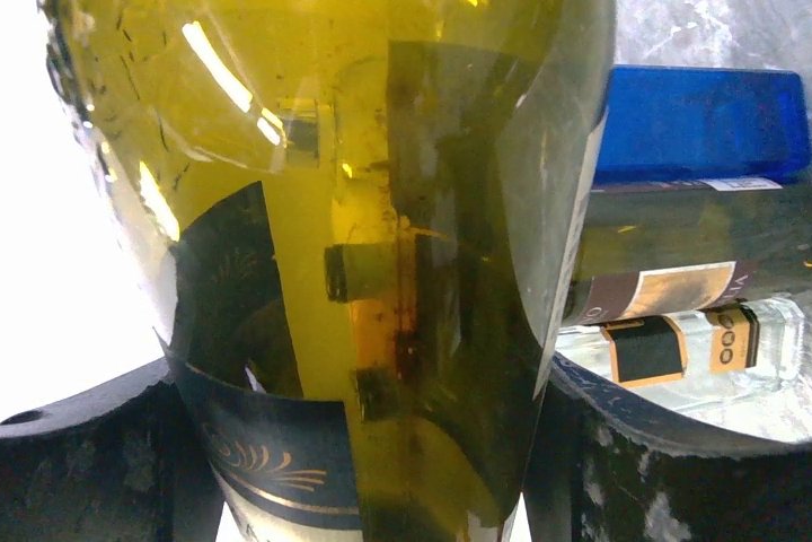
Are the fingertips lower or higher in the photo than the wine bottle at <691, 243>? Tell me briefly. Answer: In the photo, the fingertips appear lower than the wine bottle at <691, 243>.
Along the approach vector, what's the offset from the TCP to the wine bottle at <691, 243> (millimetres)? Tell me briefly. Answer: Roughly 83 mm.
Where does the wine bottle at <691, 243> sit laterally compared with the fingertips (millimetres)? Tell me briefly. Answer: 149 mm right, more or less.
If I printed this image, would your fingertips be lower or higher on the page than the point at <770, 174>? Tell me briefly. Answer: The fingertips are lower in the image.
